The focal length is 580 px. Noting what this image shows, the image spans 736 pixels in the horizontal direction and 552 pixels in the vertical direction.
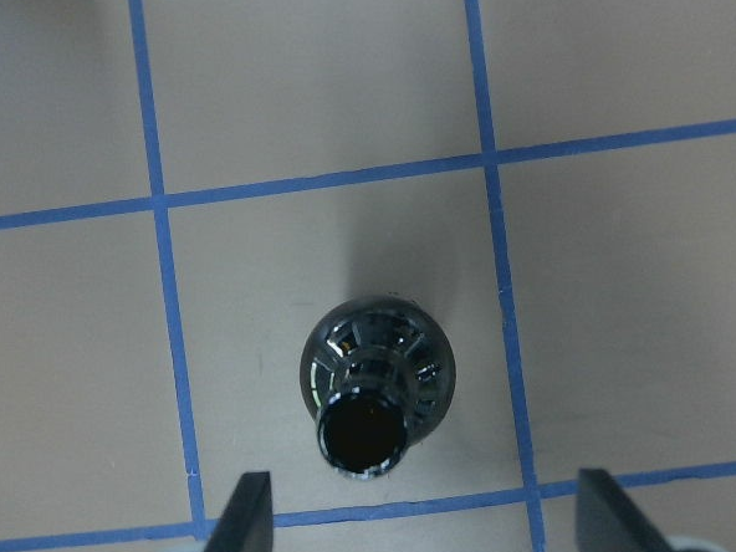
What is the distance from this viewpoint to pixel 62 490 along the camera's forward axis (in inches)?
16.87

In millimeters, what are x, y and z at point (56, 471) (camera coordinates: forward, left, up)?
(429, 231, -145)

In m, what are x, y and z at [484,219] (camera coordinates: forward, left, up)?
(0.409, -0.083, 0.040)

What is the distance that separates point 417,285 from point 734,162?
239 mm

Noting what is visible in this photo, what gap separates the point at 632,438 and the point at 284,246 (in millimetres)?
284

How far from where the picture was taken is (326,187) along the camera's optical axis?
1.362ft

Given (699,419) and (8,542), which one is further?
(8,542)

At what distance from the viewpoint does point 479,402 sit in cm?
41.1

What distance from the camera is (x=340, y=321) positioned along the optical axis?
0.288 meters

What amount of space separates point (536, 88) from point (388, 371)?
0.868 ft

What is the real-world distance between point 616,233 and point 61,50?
0.422 metres

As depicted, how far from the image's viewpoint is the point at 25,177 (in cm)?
42.7

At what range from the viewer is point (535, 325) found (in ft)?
1.338

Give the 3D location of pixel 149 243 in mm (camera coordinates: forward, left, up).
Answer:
(423, 159, 24)

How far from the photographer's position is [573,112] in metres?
0.404

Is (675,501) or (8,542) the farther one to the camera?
(8,542)

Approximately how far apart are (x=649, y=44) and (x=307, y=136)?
24.9cm

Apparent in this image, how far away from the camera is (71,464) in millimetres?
428

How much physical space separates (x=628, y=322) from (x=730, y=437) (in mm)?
109

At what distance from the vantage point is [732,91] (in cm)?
39.8
